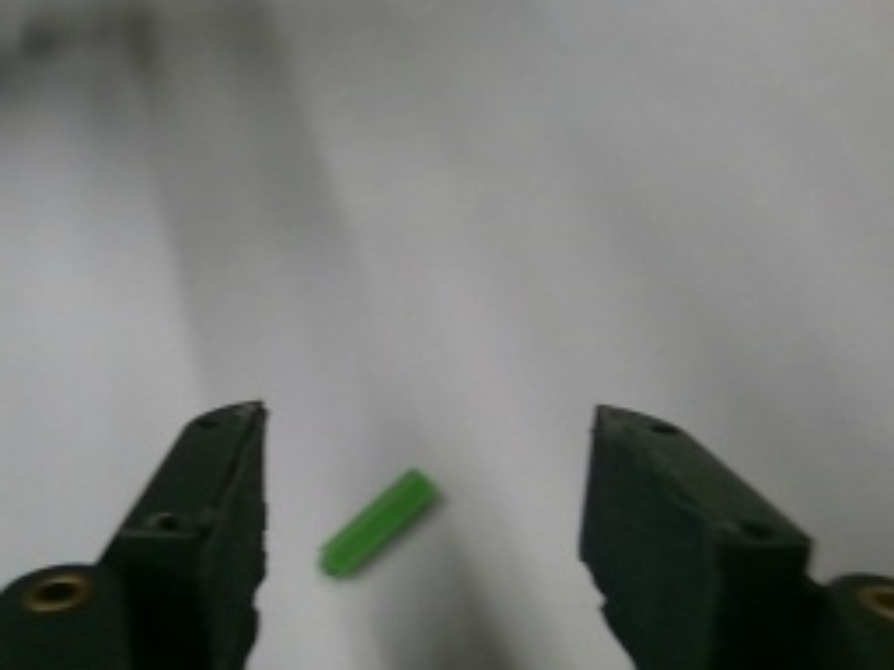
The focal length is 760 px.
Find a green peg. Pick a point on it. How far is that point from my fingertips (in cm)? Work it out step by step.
Where the fingertips would meet: pixel (412, 448), depth ~ 11.2 cm
Green peg: pixel (375, 521), depth ~ 13.7 cm
Forward = object depth - fingertip depth = 13.7 - 11.2 = 2.5 cm
Right of the fingertips ~ -0.5 cm
Down from the fingertips ~ 1.5 cm
Total distance = sqrt(forward**2 + right**2 + down**2) = sqrt(2.5**2 + (-0.5)**2 + 1.5**2) = 3.0 cm
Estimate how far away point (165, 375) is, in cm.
16.7
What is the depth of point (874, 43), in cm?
16.9
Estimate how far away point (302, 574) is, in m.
0.142
